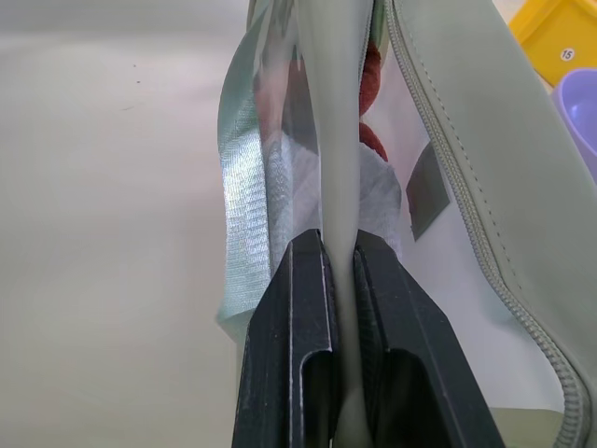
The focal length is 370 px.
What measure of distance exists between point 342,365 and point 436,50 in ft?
0.26

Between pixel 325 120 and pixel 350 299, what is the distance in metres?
0.04

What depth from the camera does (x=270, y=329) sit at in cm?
6.1

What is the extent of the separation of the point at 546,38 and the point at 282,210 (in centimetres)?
43.7

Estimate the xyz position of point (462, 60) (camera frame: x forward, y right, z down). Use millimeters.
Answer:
(91, 42, -41)

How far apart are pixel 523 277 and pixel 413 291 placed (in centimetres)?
3.3

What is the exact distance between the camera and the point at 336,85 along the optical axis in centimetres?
8.3

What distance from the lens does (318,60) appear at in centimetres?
8.5

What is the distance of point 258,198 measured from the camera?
0.433ft

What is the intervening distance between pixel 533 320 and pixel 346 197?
48 mm

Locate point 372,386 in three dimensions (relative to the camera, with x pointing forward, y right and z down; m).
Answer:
(0.062, 0.013, 0.028)

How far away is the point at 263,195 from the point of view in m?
0.13

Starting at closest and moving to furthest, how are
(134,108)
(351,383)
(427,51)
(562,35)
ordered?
1. (351,383)
2. (427,51)
3. (134,108)
4. (562,35)

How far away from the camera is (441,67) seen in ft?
0.30

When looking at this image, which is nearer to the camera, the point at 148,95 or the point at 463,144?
the point at 463,144

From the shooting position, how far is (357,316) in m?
0.07

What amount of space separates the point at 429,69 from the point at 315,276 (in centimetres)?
6.1

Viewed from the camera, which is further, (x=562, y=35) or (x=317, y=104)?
(x=562, y=35)

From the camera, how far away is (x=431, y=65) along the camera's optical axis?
0.301 feet

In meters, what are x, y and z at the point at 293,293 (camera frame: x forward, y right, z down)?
(0.065, 0.000, 0.012)

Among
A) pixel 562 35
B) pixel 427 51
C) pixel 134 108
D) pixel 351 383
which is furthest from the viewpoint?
pixel 562 35

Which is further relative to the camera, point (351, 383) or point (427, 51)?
point (427, 51)

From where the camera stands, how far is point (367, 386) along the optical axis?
64 millimetres
